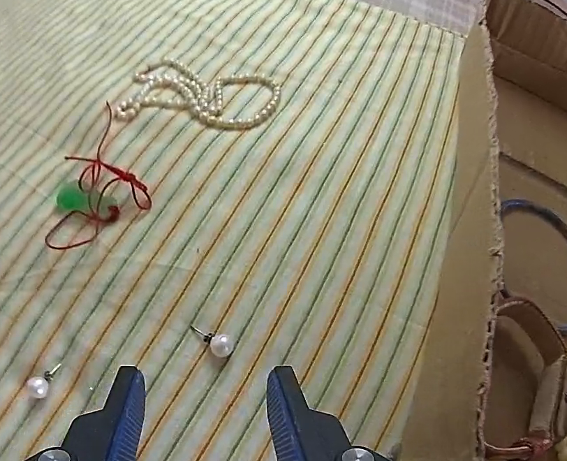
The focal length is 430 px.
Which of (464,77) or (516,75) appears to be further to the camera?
(516,75)

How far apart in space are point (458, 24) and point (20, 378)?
0.36m

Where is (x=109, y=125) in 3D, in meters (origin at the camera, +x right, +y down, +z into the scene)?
(-0.087, -0.055, 0.203)

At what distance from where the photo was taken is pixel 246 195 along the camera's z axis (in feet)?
0.61

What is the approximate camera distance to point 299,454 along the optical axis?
0.261 ft

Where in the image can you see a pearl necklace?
(215,96)

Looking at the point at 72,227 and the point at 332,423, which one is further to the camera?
the point at 72,227

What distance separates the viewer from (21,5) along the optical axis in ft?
0.89

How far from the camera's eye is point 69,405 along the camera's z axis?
0.442 ft

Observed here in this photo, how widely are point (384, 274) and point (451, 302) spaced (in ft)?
0.12

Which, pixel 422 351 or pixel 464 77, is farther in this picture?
pixel 464 77

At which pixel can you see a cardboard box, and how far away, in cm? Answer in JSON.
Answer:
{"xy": [487, 223], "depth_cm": 12.1}

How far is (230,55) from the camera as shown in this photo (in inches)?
9.42

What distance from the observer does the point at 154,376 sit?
0.473 feet

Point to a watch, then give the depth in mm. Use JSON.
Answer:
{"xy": [549, 396], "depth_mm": 127}

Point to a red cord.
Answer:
(128, 178)

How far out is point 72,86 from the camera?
0.712 ft

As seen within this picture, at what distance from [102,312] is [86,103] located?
122 mm

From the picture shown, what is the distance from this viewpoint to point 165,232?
0.17m

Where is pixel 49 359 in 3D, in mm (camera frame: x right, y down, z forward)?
(-89, 49, 142)

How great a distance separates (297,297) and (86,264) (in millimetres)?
87
